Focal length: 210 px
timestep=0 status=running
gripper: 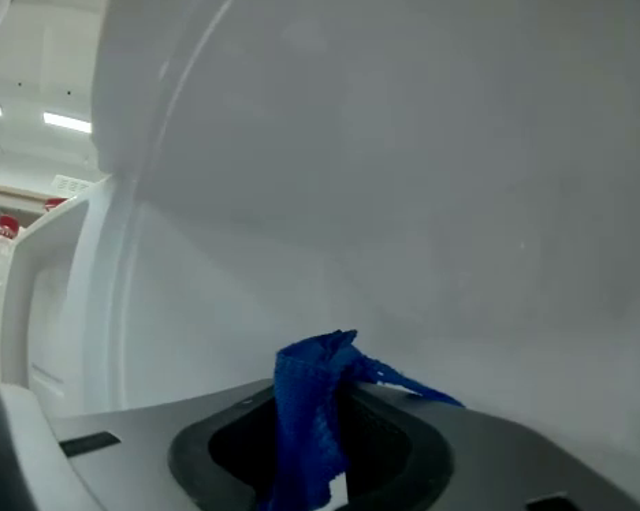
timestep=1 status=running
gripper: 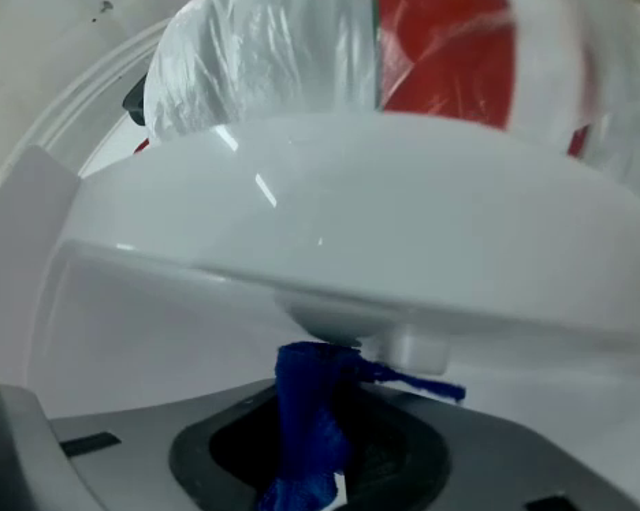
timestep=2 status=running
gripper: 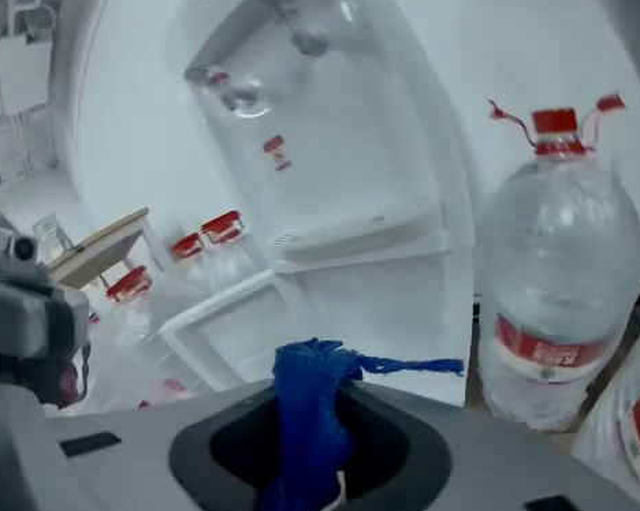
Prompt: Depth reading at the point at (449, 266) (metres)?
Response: 0.254 m

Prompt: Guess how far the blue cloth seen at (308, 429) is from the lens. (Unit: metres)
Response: 0.072 m

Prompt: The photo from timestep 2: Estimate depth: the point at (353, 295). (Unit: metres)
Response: 0.372 m

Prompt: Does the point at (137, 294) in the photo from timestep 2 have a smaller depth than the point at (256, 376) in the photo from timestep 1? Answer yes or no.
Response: No

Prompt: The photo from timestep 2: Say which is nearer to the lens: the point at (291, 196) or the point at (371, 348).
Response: The point at (291, 196)

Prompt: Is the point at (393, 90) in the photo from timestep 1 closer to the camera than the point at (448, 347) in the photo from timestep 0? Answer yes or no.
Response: Yes

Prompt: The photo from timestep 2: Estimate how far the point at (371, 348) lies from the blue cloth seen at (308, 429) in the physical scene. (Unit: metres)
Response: 0.411 m

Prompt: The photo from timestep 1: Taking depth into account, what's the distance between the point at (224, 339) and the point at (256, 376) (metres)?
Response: 0.050 m

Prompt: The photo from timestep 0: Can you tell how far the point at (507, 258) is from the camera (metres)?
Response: 0.103 m

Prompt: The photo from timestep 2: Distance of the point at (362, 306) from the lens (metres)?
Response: 0.378 m

